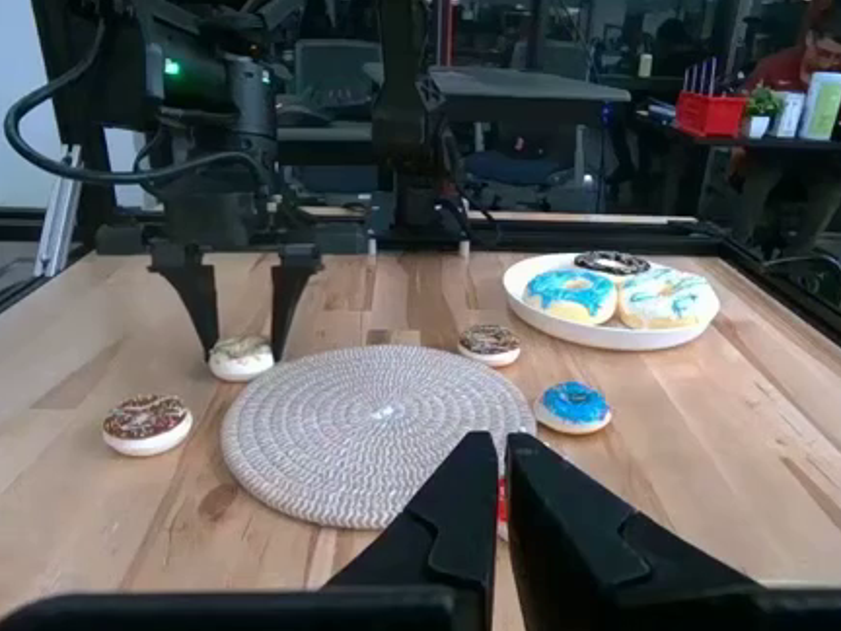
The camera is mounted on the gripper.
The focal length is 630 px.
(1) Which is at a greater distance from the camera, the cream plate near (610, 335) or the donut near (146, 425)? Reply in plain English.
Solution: Of the cream plate near (610, 335) and the donut near (146, 425), the camera is farther from the cream plate.
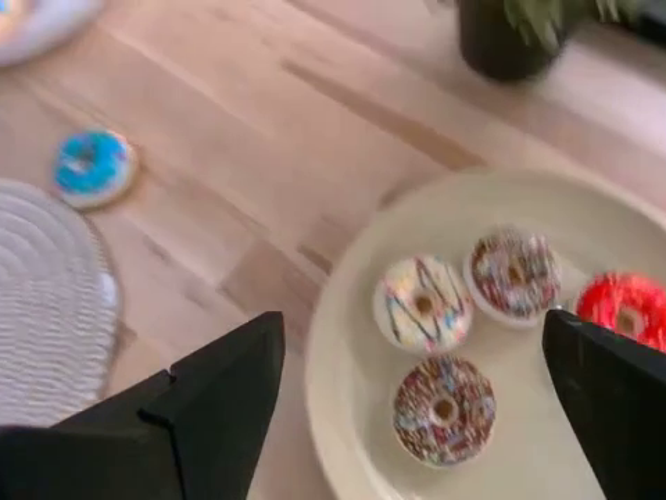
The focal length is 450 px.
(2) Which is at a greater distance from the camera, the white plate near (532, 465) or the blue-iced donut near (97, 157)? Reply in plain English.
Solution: Of the white plate near (532, 465) and the blue-iced donut near (97, 157), the camera is farther from the blue-iced donut.
